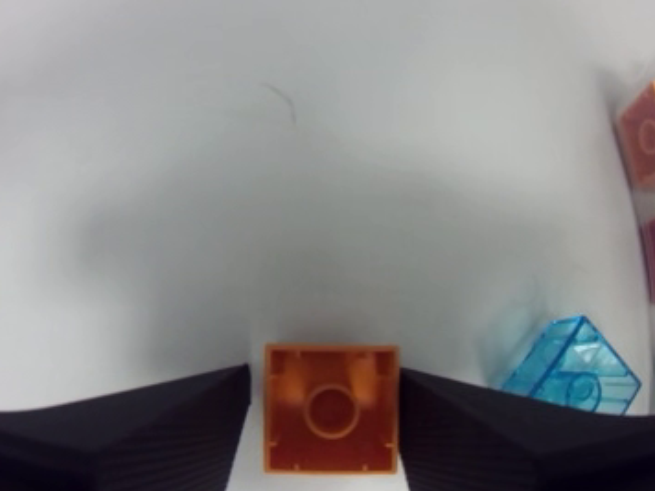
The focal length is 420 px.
1. How far do you reckon the square orange brick at pixel [332, 423] is from the translucent blue brick at pixel [573, 365]? Measure in cm. Digits only.
6.9
2. How wide must the gripper open to fit around the square orange brick at pixel [332, 423]? Measure in cm. Digits only.
3.8
3. What's the distance to the translucent blue brick at pixel [573, 365] from the camera position? Measure in cm. Digits only.
9.8
4. Please report the distance between the lens and the square orange brick at pixel [332, 423]. Measure in cm. Digits only.
11.0
